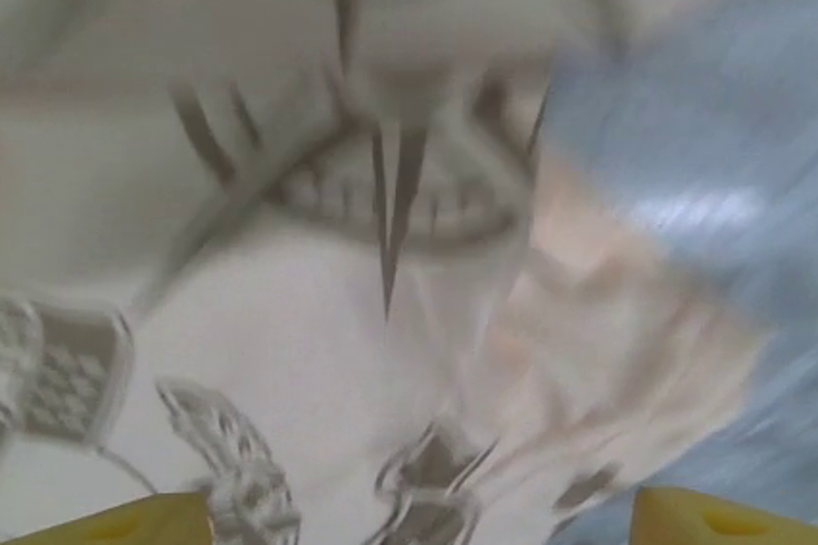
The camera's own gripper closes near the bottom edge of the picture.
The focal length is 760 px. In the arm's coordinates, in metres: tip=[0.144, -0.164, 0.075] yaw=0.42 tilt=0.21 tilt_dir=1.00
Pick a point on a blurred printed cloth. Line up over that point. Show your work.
Blurred printed cloth: at (321, 365)
Spot straight below the gripper: (362, 331)
Error right in the image ≈ -0.007 m
Error up in the image ≈ -0.007 m
Image right, in the arm's axes = (cos(yaw), sin(yaw)) = (cos(0.42), sin(0.42)) = (0.913, 0.408)
Image up, in the arm's axes = (-sin(yaw), cos(yaw)) = (-0.408, 0.913)
Move = error right × image right + error up × image up = -0.007 × (0.913, 0.408) + (-0.007) × (-0.408, 0.913) = (-0.004, -0.009) m
Goal = tip + move = (0.144, -0.164) + (-0.004, -0.009) = (0.140, -0.173) m
Distance to move = √((-0.004)² + (-0.009)²) = 0.010 m
Lined up already (within 0.02 m)? 0.010 < 0.02, so yes
